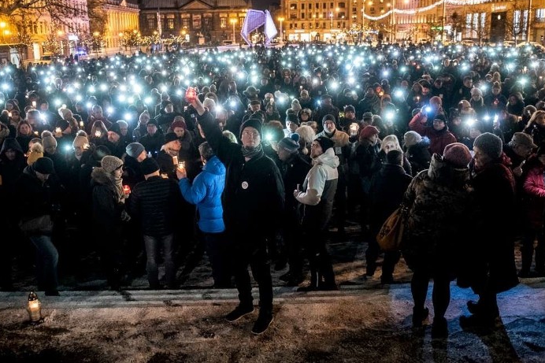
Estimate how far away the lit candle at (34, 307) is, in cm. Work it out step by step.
Opposite edges: (32, 291), (35, 322)
Actual size ≈ 29.5 cm
Apparent size = √((35 - 32)² + (322 - 291)²) = 31 px
Focal length ≈ 500 px
Distance from the camera = focal length × actual size / apparent size = 500 × 29.5 / 31 = 475.8 cm
